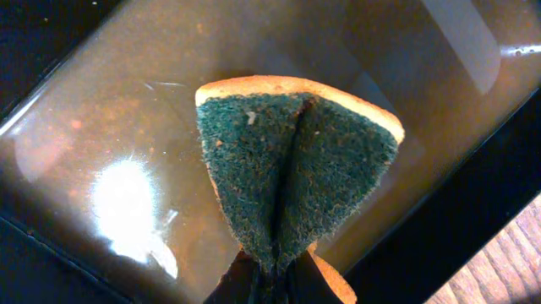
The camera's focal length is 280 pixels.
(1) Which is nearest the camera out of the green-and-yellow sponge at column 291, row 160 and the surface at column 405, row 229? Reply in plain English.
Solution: the green-and-yellow sponge at column 291, row 160
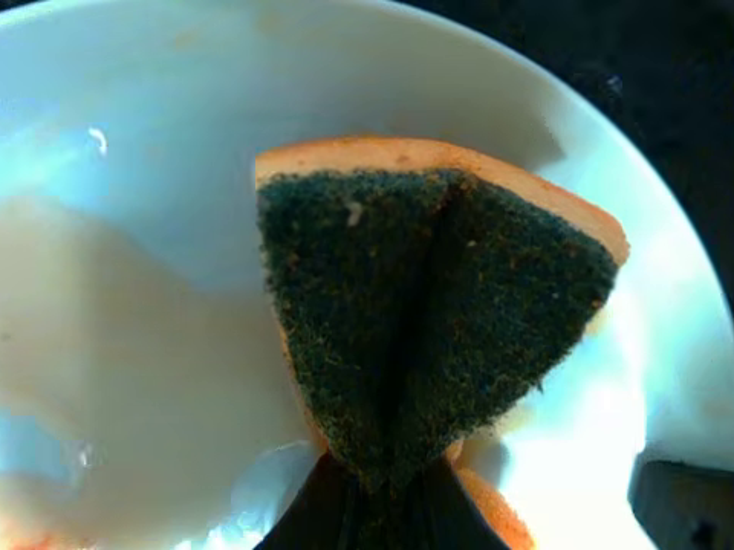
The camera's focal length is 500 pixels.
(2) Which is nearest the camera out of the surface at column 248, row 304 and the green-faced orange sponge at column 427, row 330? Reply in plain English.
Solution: the green-faced orange sponge at column 427, row 330
